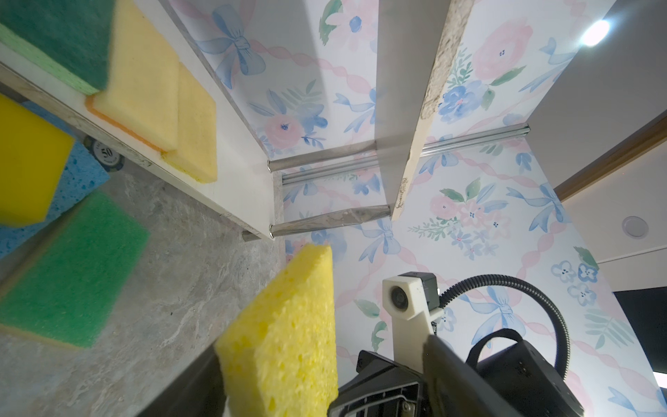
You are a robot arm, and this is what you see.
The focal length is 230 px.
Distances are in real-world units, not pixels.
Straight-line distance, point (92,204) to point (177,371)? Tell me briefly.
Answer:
Close to 21.8 centimeters.
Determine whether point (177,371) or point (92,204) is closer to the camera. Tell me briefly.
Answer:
That's point (92,204).
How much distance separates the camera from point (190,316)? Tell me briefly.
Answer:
It's 34.0 centimeters away.
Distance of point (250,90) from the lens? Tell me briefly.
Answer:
The depth is 61.6 centimeters.
